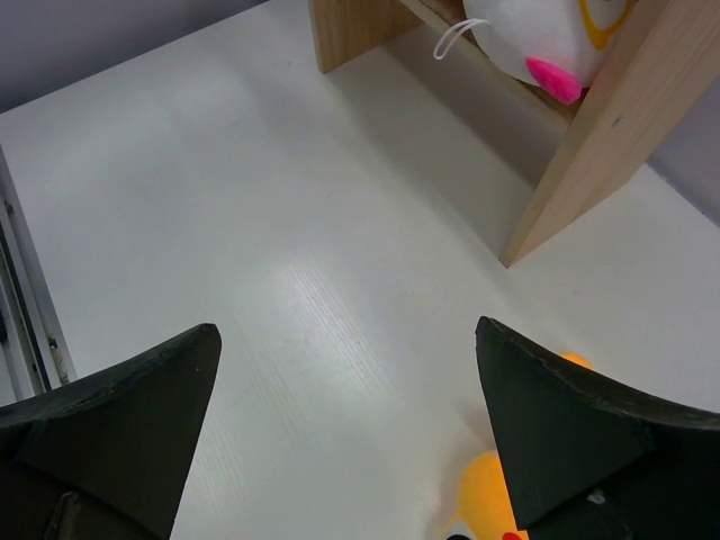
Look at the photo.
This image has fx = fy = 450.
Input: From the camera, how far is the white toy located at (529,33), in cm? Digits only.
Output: 27.1
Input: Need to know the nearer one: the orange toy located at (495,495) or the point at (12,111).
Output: orange toy located at (495,495)
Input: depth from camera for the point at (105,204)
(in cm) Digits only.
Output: 55.2
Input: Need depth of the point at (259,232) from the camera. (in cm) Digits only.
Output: 52.6
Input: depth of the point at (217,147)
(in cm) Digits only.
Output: 58.3
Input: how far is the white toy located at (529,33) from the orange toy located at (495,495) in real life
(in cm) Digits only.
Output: 31.9
